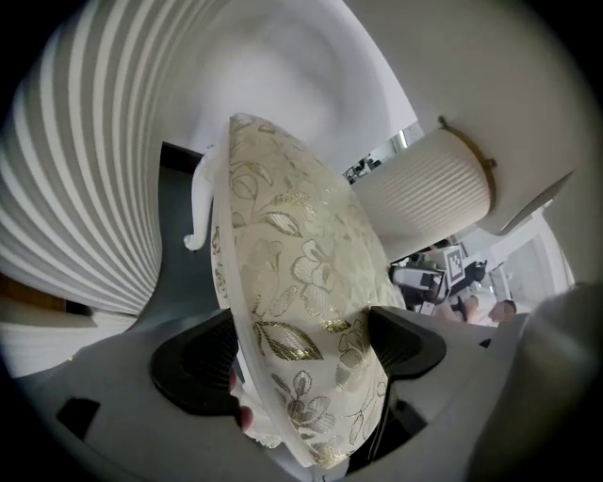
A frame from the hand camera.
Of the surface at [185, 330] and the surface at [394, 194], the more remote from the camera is the surface at [394, 194].
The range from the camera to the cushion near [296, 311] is 0.068 m.
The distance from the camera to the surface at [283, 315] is 0.065 m.
